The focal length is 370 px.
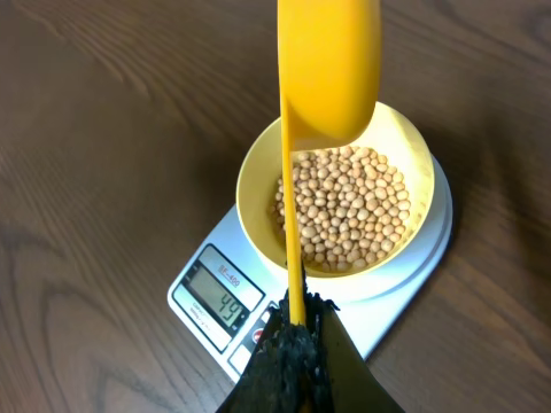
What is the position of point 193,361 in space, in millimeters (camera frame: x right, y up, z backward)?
(-64, -122, -295)

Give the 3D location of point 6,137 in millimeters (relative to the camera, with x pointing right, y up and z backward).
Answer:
(-348, 90, -494)

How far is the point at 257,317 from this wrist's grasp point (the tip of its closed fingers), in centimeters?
18.1

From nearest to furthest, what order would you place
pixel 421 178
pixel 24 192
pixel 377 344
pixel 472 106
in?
pixel 421 178 < pixel 377 344 < pixel 472 106 < pixel 24 192

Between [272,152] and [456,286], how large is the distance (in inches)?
6.12

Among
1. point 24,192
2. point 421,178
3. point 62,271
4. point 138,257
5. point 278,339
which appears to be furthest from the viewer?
point 24,192

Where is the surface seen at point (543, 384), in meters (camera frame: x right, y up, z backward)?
(0.160, -0.106, -0.214)

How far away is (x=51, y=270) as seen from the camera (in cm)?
38.2

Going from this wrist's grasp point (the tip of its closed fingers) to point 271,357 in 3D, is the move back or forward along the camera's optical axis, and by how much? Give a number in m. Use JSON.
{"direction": "back", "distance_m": 0.021}

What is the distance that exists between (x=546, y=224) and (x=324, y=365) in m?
0.249

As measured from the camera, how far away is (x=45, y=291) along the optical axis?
37.3cm

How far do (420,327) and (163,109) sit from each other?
33.5cm

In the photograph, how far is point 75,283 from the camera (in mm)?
364

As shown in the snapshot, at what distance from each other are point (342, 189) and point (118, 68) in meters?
0.363

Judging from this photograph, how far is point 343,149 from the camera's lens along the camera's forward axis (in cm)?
26.3

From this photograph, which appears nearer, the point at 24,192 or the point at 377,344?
the point at 377,344

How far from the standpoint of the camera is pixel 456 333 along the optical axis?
23.9 centimetres

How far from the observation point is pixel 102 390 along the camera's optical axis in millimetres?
312

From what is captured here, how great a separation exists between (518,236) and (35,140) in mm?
526

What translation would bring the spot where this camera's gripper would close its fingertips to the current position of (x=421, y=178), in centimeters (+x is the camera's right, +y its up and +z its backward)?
(8.4, 5.1, -12.4)

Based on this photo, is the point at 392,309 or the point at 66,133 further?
the point at 66,133

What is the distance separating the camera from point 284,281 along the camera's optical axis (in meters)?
0.268

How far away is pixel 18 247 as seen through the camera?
1.343ft

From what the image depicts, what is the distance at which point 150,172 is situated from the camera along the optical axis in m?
0.384

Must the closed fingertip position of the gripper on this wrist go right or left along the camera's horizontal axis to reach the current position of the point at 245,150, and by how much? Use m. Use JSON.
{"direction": "left", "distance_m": 0.032}

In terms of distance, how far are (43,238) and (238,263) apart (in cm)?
24.5

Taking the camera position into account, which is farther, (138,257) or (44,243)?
(44,243)
